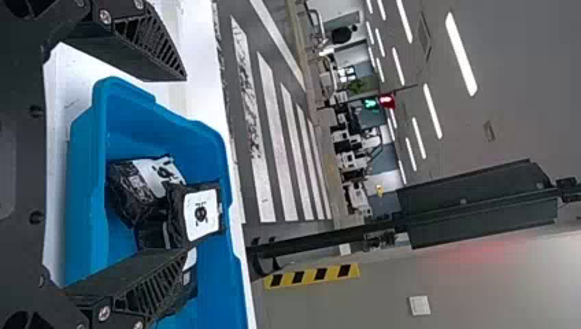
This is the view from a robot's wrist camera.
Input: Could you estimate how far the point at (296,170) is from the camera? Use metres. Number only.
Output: 4.41
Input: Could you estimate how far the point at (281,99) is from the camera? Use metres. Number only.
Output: 4.55
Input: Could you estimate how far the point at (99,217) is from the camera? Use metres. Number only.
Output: 0.26
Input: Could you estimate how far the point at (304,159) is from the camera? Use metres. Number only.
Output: 5.15
